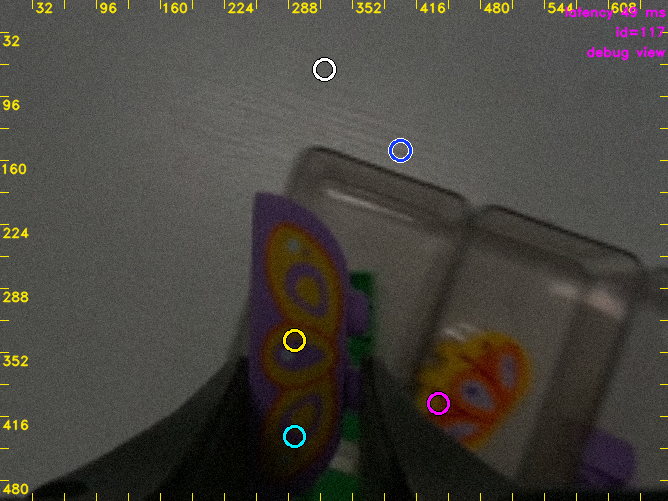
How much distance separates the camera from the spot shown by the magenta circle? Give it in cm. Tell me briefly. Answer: 30.2cm from the camera.
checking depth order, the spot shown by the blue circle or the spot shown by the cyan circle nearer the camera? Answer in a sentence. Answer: The spot shown by the cyan circle is in front.
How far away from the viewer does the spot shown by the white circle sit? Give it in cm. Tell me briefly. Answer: Depth: 34.6cm.
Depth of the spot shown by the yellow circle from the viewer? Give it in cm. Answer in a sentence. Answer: The camera is 12.7cm from the spot shown by the yellow circle.
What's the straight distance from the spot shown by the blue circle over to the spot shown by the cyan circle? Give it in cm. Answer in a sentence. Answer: They're about 23.8cm apart.
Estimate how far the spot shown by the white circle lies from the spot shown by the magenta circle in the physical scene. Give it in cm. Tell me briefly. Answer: Best guess: 18.0cm.
